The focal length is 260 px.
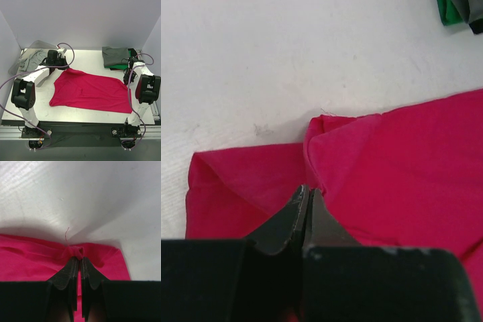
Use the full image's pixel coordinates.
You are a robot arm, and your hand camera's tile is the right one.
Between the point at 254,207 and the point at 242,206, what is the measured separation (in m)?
0.011

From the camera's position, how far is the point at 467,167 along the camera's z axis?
1.182ft

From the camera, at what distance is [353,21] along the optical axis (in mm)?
310

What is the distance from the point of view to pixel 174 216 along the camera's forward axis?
0.772 feet

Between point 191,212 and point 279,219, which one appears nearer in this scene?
point 279,219

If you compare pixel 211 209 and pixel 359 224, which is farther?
pixel 359 224

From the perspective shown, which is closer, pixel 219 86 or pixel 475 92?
pixel 219 86

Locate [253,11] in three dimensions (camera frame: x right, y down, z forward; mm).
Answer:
(-70, -153, 268)

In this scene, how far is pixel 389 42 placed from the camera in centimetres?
32.8

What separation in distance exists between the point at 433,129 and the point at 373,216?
139 mm

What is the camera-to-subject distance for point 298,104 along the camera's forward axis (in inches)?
11.10

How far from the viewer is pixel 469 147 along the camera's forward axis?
14.32 inches

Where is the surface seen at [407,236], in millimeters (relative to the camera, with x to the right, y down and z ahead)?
(105, 91, 322)

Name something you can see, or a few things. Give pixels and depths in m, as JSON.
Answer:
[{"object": "shirt", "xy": [426, 154], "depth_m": 0.337}]

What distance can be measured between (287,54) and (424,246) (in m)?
0.280

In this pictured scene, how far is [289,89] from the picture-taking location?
0.279 metres

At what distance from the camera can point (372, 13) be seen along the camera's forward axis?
1.050ft

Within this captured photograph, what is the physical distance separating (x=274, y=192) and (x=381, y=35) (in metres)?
0.229
